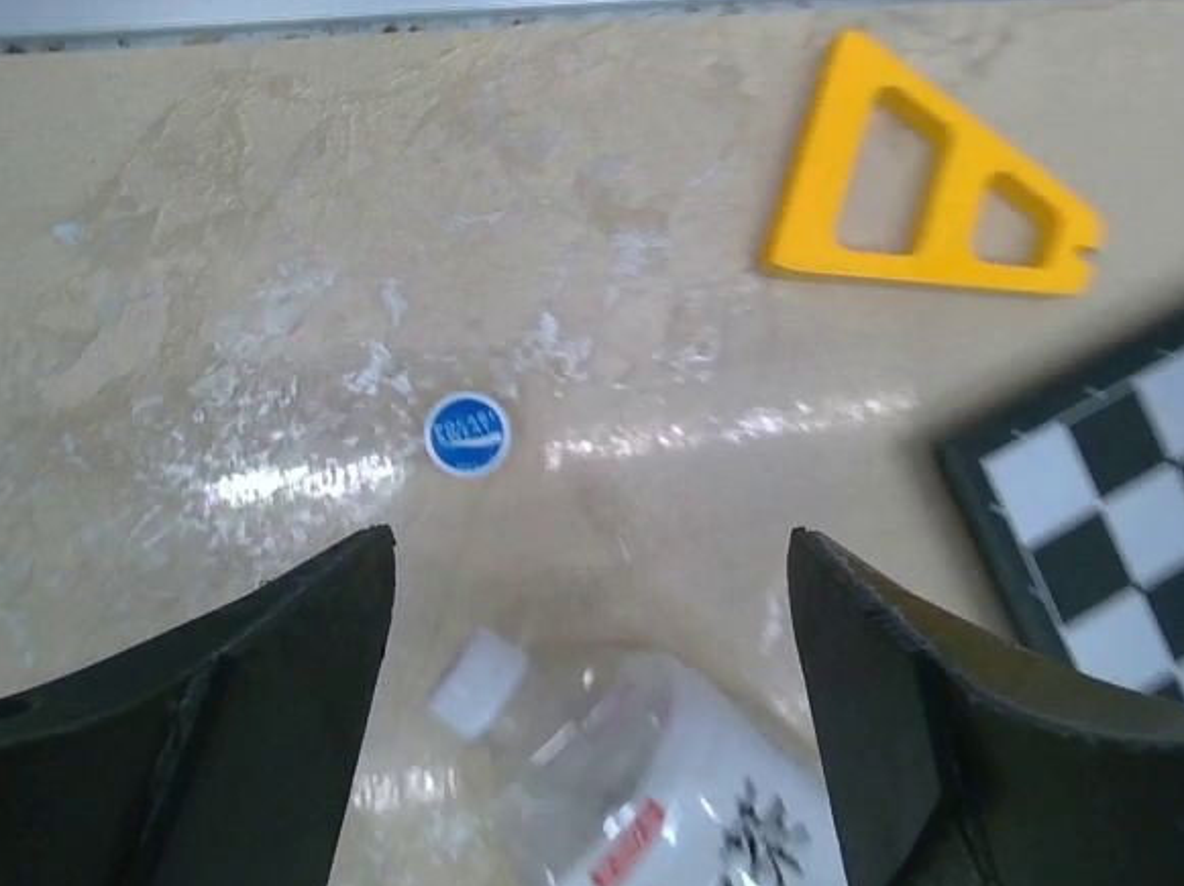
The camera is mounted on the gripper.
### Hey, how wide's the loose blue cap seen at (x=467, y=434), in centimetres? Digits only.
2.8

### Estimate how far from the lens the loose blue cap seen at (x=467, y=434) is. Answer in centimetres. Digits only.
26.8

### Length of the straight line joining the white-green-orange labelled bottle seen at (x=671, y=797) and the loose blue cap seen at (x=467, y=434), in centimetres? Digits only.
12.9

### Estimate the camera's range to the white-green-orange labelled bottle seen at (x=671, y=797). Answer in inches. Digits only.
8.3

